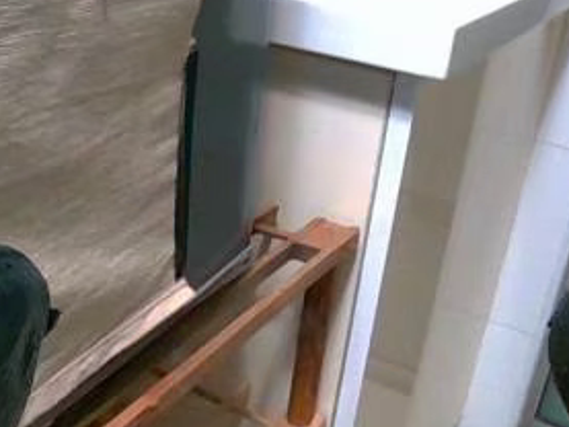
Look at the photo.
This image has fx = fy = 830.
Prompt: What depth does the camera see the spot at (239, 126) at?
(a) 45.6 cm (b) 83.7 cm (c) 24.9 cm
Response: (a) 45.6 cm

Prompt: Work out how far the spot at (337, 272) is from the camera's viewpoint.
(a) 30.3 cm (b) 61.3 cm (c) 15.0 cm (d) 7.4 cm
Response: (b) 61.3 cm

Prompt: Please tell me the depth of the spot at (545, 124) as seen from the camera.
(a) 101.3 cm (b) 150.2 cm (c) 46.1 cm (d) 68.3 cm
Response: (a) 101.3 cm

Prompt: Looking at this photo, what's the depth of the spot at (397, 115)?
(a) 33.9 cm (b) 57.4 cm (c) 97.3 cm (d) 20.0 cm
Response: (b) 57.4 cm

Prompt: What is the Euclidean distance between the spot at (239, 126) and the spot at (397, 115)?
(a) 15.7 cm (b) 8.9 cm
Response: (a) 15.7 cm

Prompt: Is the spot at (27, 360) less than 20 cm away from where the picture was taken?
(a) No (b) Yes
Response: (b) Yes

